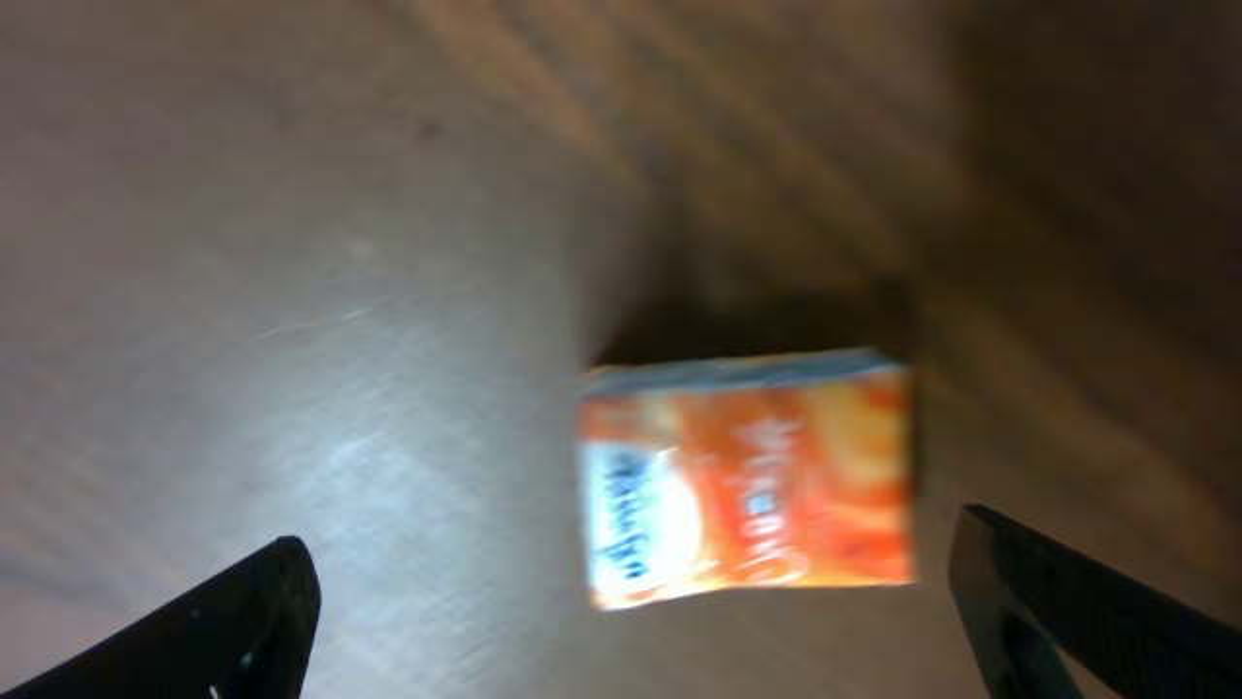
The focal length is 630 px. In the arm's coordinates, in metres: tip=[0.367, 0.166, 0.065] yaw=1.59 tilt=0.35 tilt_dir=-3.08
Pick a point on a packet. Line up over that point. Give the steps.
Packet: pixel (744, 474)
Where the gripper would land: (619, 490)
Error right in the image ≈ 0.027 m
Error up in the image ≈ 0.004 m
Image right, in the arm's axes = (cos(yaw), sin(yaw)) = (cos(1.59), sin(1.59)) = (-0.019, 1.000)
Image up, in the arm's axes = (-sin(yaw), cos(yaw)) = (-1.000, -0.019)
Move = error right * image right + error up * image up = 0.027 * (-0.019, 1.000) + 0.004 * (-1.000, -0.019) = (-0.005, 0.027) m
Goal = tip + move = (0.367, 0.166) + (-0.005, 0.027) = (0.362, 0.193) m
Length of the move = sqrt((-0.005)^2 + 0.027^2) = 0.027 m
Already lined up (within 0.02 m)? 0.027 >= 0.02, so no
